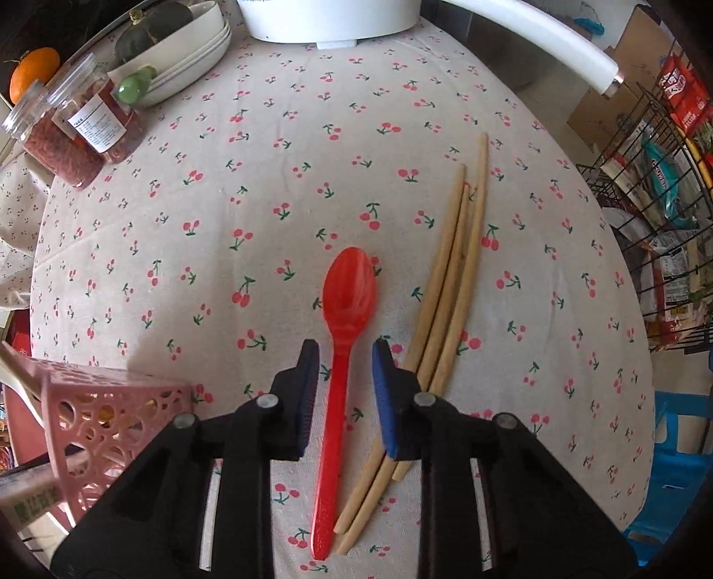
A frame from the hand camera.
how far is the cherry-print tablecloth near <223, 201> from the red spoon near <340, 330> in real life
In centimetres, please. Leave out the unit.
11.5
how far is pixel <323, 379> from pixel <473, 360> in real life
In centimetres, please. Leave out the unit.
7.9
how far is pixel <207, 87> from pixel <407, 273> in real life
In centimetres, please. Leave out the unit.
26.8
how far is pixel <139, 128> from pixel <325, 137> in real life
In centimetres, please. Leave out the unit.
19.9
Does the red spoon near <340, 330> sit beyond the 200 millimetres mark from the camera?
No.
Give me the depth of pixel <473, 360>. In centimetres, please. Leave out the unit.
12.9
